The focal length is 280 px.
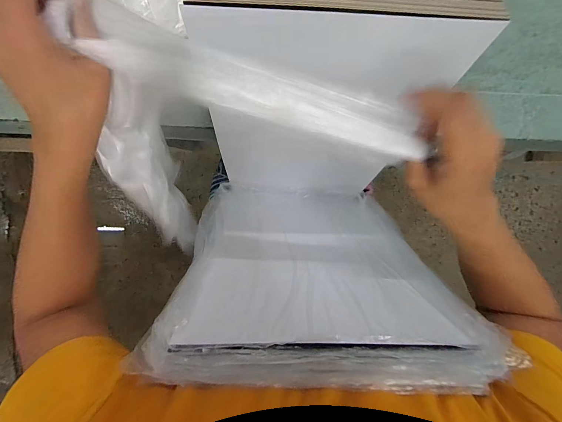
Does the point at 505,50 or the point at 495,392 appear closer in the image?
the point at 495,392

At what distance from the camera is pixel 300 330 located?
0.23 m

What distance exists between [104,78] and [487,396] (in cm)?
39.3

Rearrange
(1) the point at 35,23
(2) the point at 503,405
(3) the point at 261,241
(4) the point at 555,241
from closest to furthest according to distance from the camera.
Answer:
(1) the point at 35,23 < (2) the point at 503,405 < (3) the point at 261,241 < (4) the point at 555,241

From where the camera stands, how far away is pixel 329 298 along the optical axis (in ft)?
0.91

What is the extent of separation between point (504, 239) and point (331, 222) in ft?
0.73

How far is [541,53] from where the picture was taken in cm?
40.1

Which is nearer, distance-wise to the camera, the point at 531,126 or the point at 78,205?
the point at 78,205

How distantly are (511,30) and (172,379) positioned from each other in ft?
1.92

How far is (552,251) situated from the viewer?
1343 millimetres

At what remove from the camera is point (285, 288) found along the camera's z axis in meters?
0.29

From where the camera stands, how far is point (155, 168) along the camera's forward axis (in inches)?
12.15

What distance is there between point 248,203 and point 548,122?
46.3 cm

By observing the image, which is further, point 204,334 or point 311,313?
point 311,313

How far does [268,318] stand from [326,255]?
0.13 metres

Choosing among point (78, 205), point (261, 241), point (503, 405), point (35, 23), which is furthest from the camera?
point (261, 241)

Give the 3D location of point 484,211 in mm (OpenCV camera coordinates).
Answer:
(176, 0, 247)

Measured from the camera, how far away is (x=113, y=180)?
0.29 meters

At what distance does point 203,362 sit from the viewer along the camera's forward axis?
0.22m

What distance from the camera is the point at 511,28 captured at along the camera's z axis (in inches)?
15.60

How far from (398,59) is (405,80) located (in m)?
0.02

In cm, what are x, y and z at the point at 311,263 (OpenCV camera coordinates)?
(3.6, 6.2, 33.3)

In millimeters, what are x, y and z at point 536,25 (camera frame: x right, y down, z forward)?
(354, -257, 393)
